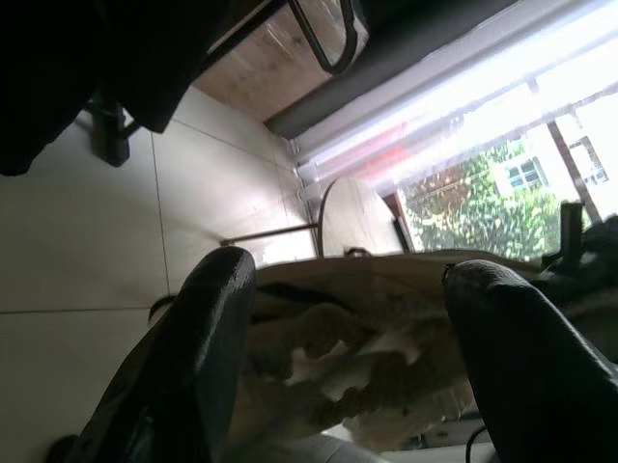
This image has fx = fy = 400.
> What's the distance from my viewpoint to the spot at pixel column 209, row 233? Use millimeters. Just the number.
1134
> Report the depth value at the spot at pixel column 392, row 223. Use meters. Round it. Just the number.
1.08
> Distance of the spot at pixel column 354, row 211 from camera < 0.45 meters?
No
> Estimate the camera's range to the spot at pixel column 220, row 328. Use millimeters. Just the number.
71
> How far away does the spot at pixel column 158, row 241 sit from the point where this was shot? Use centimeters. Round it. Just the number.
98
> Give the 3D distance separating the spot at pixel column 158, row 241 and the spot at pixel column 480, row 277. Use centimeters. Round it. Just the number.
99
